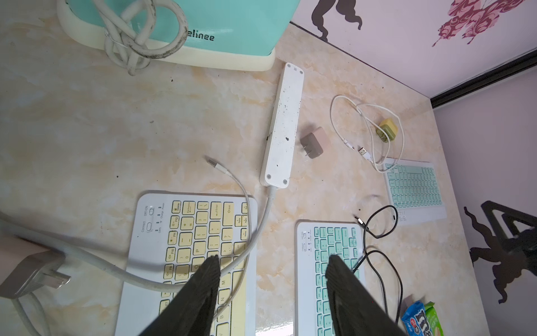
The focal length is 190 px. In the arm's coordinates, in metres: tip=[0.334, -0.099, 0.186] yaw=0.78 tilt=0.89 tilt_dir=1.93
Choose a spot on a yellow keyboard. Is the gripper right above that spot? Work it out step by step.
Yellow keyboard: at (197, 229)
Spot straight below the gripper: (211, 244)
Gap right in the picture ≈ -0.018 m
Gap up in the picture ≈ 0.017 m
Picture right, in the arm's axes = (cos(yaw), sin(yaw)) = (cos(0.78), sin(0.78)) = (0.711, 0.703)
Picture up, in the arm's axes = (-sin(yaw), cos(yaw)) = (-0.703, 0.711)
Move = gap right · picture right + gap up · picture up = -0.018 · (0.711, 0.703) + 0.017 · (-0.703, 0.711) = (-0.025, -0.001) m
Goal = tip + move = (0.334, -0.099) + (-0.025, -0.001) = (0.309, -0.100) m
Distance to move = √((-0.025)² + (-0.001)²) = 0.025 m
Lined up (within 0.02 m)? 0.025 ≥ 0.02, so no
